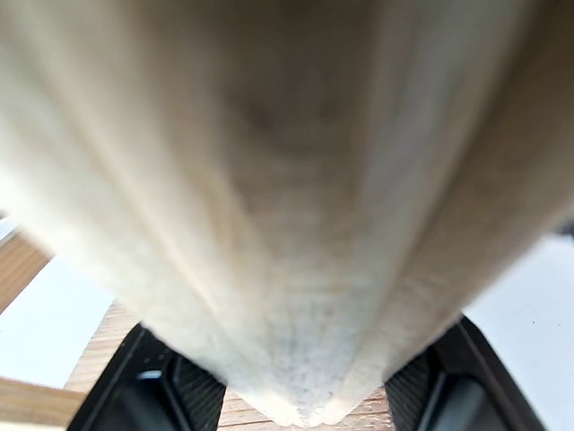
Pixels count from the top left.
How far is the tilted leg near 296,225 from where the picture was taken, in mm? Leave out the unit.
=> 44
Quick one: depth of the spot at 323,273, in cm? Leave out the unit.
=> 4.8
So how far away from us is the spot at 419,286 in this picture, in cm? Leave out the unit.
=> 5.0
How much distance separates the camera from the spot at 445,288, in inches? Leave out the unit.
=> 2.0
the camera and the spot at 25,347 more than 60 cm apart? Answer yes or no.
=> no
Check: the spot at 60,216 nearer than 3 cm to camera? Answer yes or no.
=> no
